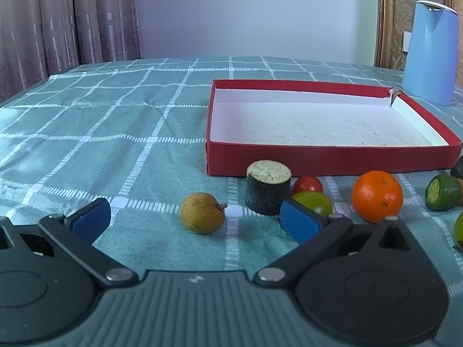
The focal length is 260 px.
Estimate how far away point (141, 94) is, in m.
0.431
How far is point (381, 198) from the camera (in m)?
0.149
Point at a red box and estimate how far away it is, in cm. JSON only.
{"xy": [318, 128], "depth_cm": 29.5}
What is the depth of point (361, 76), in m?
0.536
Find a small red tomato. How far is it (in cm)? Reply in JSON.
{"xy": [306, 183], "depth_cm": 17.9}
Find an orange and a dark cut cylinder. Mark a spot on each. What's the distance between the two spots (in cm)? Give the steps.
Orange: at (376, 192), depth ≈ 15.3 cm
Dark cut cylinder: at (268, 178), depth ≈ 17.4 cm
Offset in the image plane ≈ 8.3 cm
Depth offset = 17.4 − 15.3 = 2.1 cm
Total distance = √(offset in the image plane² + depth offset²) = √(8.3² + 2.1²) = 8.6 cm
